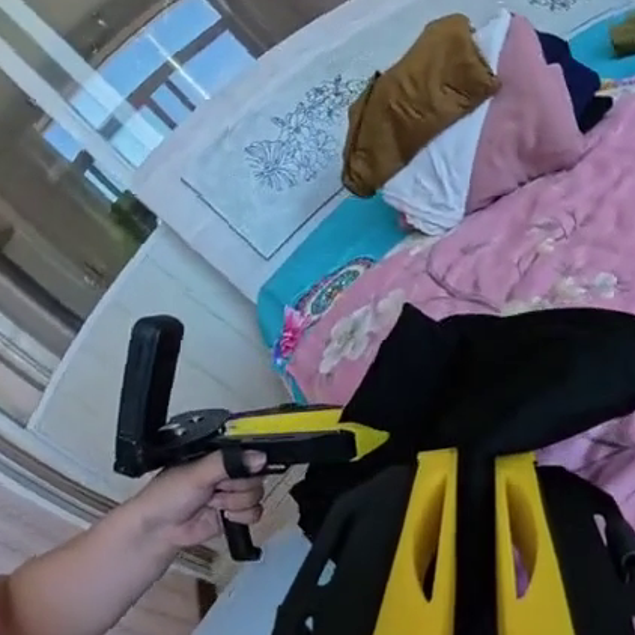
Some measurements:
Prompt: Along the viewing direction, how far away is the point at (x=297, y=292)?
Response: Estimated at 134.3 cm.

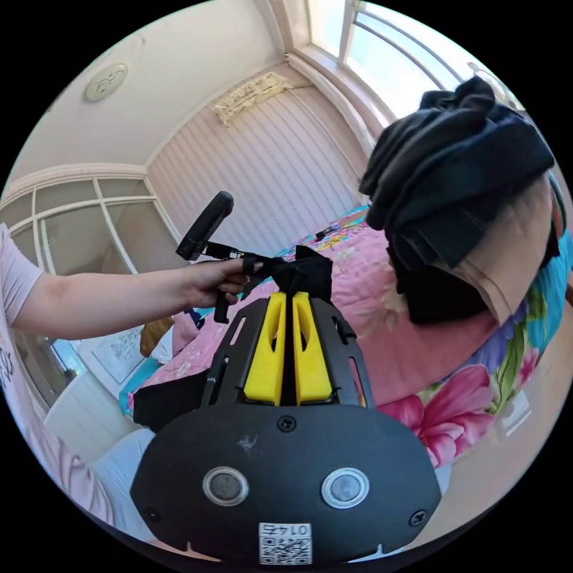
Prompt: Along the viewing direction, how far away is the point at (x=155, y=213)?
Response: Estimated at 225.1 cm.

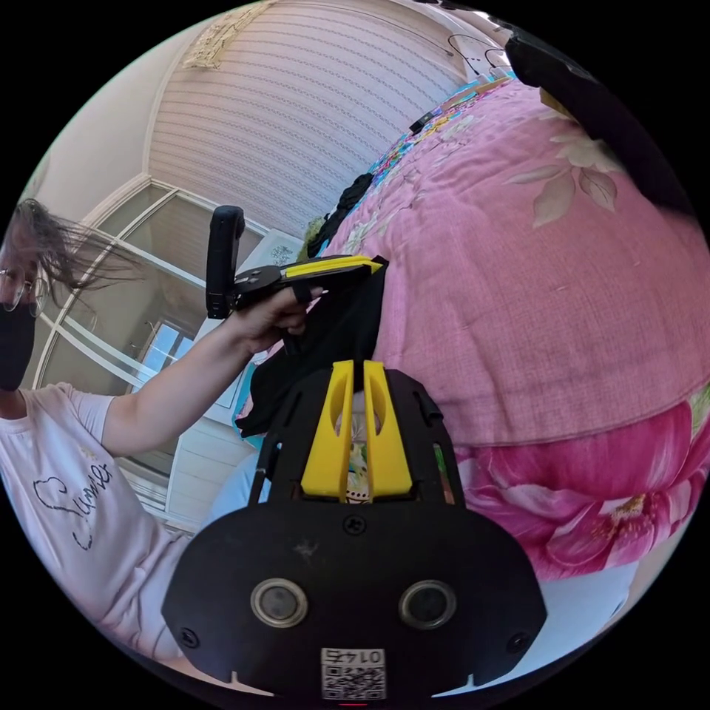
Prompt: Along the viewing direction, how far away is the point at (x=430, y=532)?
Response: Estimated at 4.2 cm.

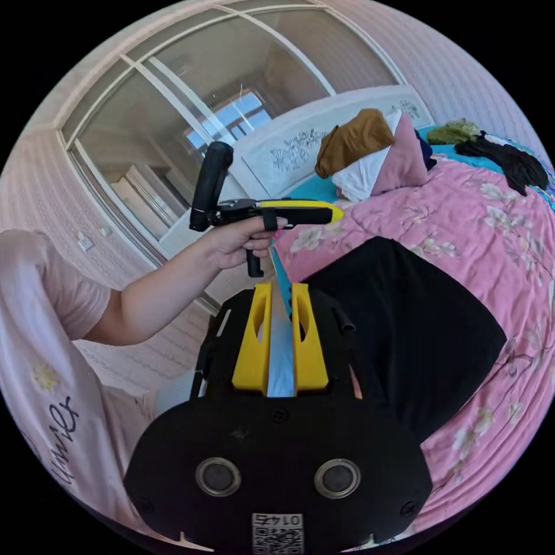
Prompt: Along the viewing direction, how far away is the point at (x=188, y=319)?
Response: Estimated at 180.2 cm.

